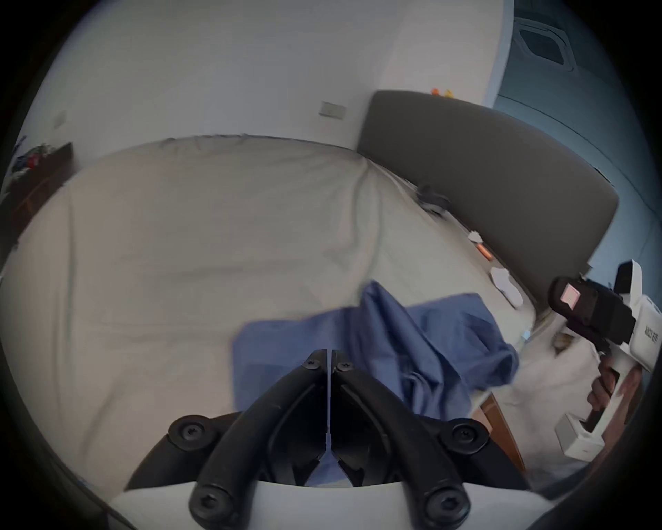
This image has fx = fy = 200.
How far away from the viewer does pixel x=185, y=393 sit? 4.9 in.
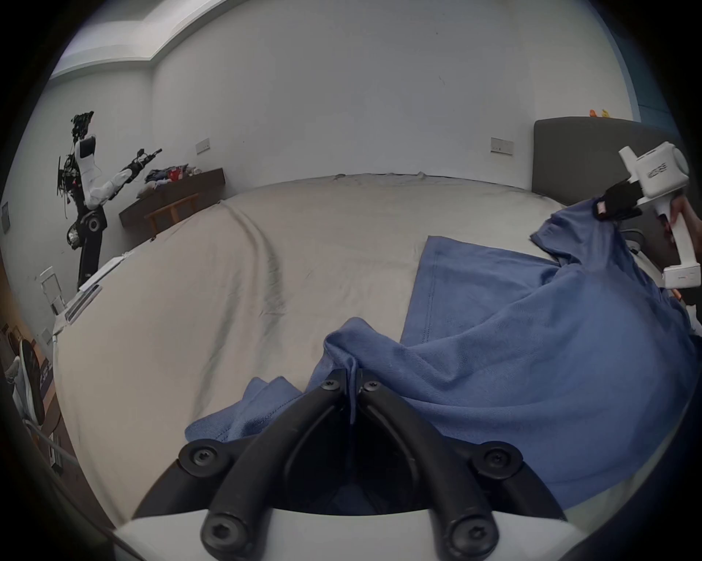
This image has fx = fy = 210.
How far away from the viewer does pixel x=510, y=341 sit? 5.0 in.
